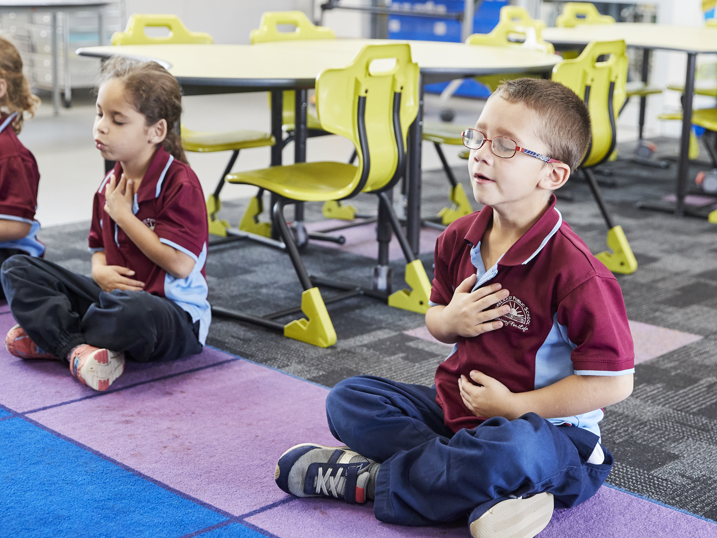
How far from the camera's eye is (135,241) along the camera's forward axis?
195cm

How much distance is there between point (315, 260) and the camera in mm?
3013

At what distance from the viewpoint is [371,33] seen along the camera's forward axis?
763cm

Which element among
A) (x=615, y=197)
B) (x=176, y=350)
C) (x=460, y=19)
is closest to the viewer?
(x=176, y=350)

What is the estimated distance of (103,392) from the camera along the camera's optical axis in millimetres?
1917

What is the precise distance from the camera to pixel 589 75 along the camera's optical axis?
9.50 feet

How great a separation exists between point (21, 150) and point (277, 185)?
0.65m

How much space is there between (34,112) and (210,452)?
3.97 feet

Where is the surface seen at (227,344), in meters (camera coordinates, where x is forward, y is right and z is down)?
(2.24, -0.32, 0.18)

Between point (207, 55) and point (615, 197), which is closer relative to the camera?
point (207, 55)

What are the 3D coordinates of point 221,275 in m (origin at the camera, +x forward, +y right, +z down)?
(2.82, -0.42, 0.02)

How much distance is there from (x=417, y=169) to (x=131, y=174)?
93 cm

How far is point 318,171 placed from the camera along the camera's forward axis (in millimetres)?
2536

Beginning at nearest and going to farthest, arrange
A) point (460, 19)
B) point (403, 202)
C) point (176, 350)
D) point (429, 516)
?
point (429, 516) → point (176, 350) → point (403, 202) → point (460, 19)

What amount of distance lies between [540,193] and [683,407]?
0.80 meters

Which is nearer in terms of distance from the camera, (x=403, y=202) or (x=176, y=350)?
(x=176, y=350)

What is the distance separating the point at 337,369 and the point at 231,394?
0.27 m

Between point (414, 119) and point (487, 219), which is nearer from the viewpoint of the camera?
point (487, 219)

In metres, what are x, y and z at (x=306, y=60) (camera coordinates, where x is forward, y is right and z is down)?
(2.76, -0.15, -0.62)

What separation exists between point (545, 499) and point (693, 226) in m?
2.55

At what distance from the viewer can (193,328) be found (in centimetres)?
208

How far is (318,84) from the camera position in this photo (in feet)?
7.22

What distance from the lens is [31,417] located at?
1777 millimetres
